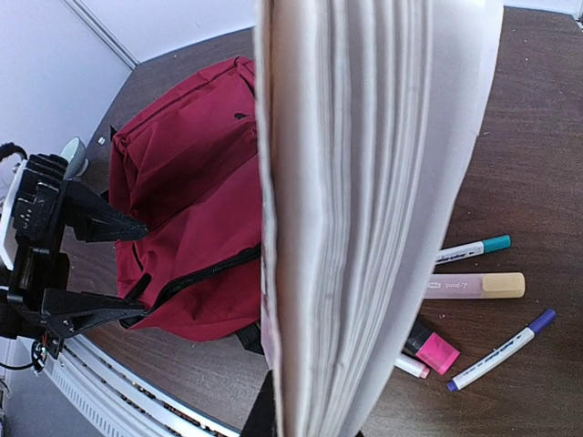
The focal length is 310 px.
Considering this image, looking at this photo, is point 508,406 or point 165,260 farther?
point 165,260

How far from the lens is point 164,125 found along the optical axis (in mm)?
453

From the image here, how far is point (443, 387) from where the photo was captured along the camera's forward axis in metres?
0.23

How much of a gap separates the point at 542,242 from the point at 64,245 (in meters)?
0.82

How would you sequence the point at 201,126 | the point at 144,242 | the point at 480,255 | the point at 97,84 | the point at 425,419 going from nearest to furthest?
1. the point at 425,419
2. the point at 480,255
3. the point at 144,242
4. the point at 201,126
5. the point at 97,84

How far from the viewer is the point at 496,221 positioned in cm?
27.1

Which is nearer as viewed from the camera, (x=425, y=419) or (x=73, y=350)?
(x=425, y=419)

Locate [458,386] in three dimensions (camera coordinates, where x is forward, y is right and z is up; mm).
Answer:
(217, 143, -149)

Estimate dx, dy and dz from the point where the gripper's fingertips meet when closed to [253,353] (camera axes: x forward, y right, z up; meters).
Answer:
(0.218, -0.048, -0.094)

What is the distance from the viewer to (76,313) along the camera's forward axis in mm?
168

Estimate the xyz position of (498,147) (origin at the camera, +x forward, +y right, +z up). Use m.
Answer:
(0.299, 0.234, 0.079)

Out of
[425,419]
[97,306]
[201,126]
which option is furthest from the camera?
[201,126]

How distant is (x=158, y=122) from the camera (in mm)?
455

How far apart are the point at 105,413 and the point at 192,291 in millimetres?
318

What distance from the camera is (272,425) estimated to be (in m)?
0.06

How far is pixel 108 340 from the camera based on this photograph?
393 millimetres

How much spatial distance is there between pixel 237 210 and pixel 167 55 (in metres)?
0.68

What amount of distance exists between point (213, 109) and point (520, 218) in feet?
1.43

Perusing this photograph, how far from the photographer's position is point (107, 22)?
0.66m

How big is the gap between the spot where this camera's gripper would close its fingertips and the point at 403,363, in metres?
0.20

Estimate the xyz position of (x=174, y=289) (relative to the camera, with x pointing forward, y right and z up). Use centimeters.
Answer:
(24.2, -10.3, -6.1)

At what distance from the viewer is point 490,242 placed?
25.8 centimetres

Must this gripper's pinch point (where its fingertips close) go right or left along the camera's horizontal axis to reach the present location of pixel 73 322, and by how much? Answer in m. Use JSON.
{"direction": "left", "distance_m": 0.170}

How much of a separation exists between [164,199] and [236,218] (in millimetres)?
182

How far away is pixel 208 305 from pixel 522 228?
1.047 ft

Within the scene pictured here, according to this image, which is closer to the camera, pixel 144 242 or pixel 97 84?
pixel 144 242

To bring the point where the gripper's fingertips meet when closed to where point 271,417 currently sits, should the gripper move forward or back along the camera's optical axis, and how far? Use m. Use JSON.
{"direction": "back", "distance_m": 0.028}
